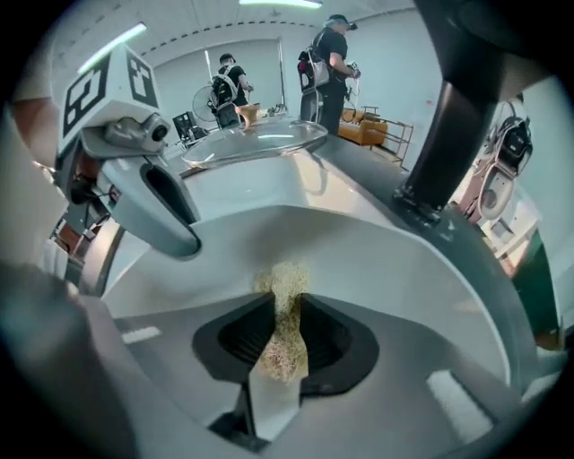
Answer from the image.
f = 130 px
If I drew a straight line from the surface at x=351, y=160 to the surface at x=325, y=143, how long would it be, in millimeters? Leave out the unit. 74
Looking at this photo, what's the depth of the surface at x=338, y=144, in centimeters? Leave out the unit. 20.7
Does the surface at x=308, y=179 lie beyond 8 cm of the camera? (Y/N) Y
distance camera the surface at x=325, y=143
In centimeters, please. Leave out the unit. 21.2
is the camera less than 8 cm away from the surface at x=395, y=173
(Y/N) N
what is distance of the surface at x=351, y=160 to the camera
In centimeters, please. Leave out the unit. 16.6
